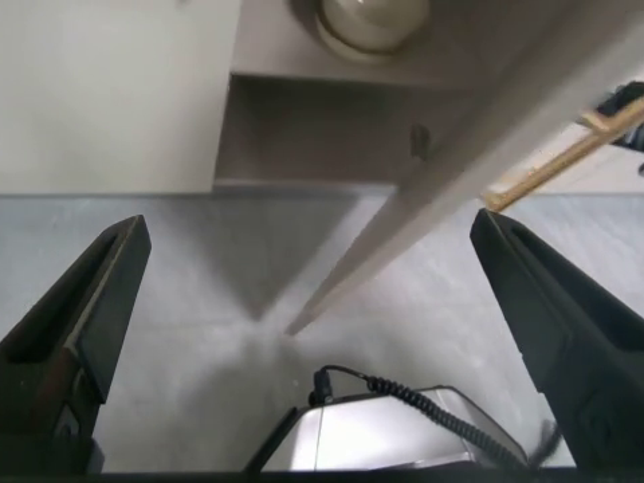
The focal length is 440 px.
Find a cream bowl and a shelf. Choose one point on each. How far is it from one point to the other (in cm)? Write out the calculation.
Cream bowl: at (373, 20), depth ≈ 54.8 cm
Shelf: at (295, 48), depth ≈ 57.9 cm
Gap across the image ≈ 10.1 cm
Depth gap = 57.9 - 54.8 = 3.1 cm
Distance = sqrt(gap across the image^2 + depth gap^2) = sqrt(10.1^2 + 3.1^2) = 10.6 cm
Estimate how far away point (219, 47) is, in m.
0.496
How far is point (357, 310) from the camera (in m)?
0.901
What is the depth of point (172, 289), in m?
0.838
